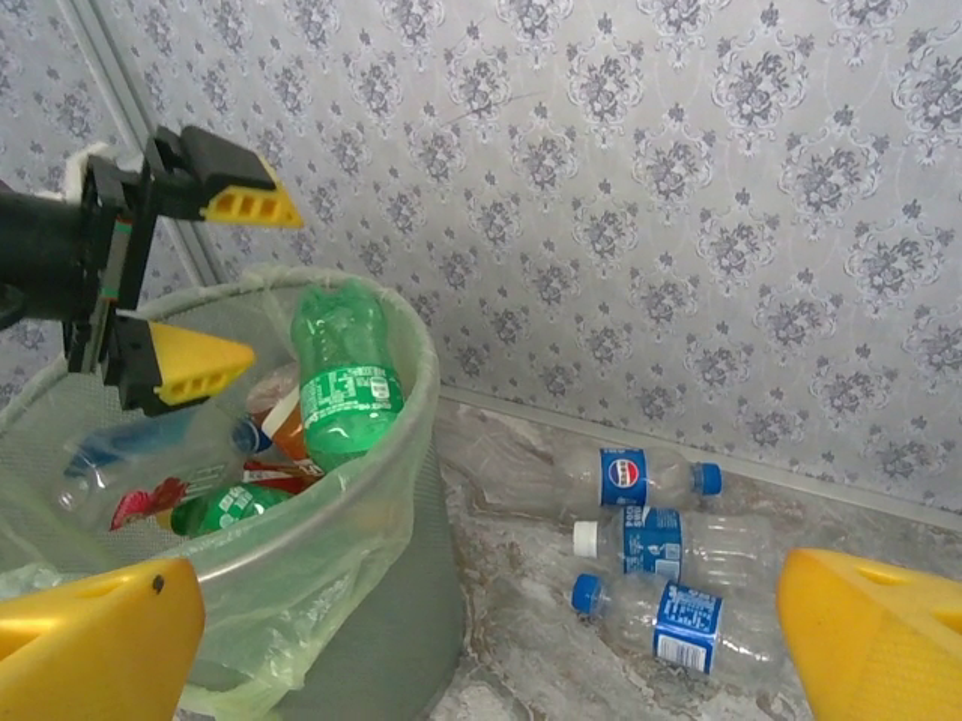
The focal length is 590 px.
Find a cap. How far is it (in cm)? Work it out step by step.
Pixel: (586, 592)
Endpoints: (580, 611), (591, 573)
Size in pixels = √((591 - 580)² + (611 - 573)²) = 40 px
True size ≈ 3.1 cm
Depth = focal length · true size / size in pixels = 590 · 3.1 / 40 = 45.7 cm
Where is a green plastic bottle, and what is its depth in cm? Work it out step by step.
Pixel: (352, 398)
Endpoints: (300, 381), (393, 369)
Size in pixels = √((393 - 300)² + (381 - 369)²) = 94 px
True size ≈ 5.6 cm
Depth = focal length · true size / size in pixels = 590 · 5.6 / 94 = 35.1 cm
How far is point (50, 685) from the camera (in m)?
0.064
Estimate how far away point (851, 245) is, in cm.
45.8
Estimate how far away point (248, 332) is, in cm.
44.8
